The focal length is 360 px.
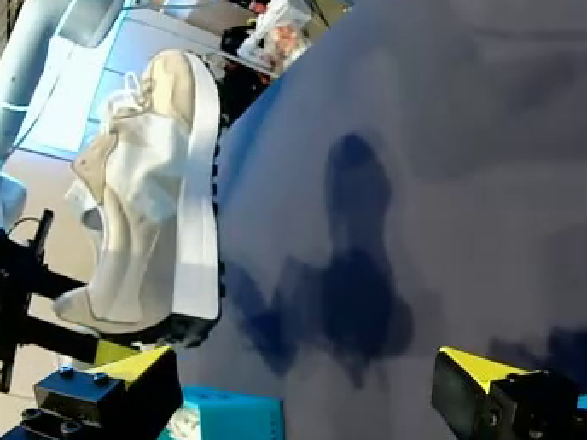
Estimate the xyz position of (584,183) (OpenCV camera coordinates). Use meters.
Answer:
(0.250, -0.032, 0.235)

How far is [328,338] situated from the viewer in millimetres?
467

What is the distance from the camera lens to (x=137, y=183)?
9.34 inches

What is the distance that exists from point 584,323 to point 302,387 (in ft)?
1.275

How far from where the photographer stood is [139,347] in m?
0.237

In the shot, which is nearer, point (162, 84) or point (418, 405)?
point (162, 84)

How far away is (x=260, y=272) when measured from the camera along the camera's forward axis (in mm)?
646

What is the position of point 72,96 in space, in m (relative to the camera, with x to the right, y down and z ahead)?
(-1.268, -0.701, 1.697)

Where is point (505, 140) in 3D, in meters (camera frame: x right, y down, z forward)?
(0.211, -0.079, 0.308)

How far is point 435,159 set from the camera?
0.379m

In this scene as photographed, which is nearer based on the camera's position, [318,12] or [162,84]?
[162,84]

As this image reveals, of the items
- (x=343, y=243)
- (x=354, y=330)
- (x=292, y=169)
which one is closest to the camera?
(x=354, y=330)

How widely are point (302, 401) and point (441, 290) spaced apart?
10.83 inches

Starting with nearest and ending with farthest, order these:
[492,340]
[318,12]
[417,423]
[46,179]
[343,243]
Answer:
[492,340], [417,423], [343,243], [46,179], [318,12]

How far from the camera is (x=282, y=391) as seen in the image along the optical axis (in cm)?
52.4

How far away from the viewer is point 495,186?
313mm

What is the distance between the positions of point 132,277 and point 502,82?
1.277 ft

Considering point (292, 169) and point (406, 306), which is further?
point (292, 169)

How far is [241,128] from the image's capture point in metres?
0.865

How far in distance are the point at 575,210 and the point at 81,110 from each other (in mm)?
2192

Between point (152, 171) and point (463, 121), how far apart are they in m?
0.316

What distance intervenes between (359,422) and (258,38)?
264.2 cm

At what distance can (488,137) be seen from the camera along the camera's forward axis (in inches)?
12.82
